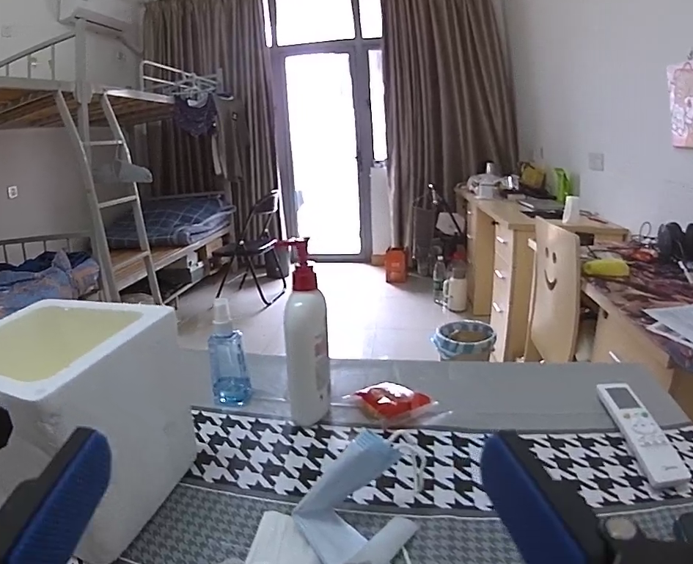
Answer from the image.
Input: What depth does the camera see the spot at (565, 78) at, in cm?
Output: Roughly 227.9 centimetres from the viewpoint.
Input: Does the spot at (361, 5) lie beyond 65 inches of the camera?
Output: Yes
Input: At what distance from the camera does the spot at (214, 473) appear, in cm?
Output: I'd say 39.3 centimetres.
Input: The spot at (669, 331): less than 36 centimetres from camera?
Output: No
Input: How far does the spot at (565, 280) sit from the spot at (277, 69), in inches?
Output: Approximately 140.8 inches.
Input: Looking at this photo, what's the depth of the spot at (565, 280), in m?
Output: Estimated at 1.073 metres.
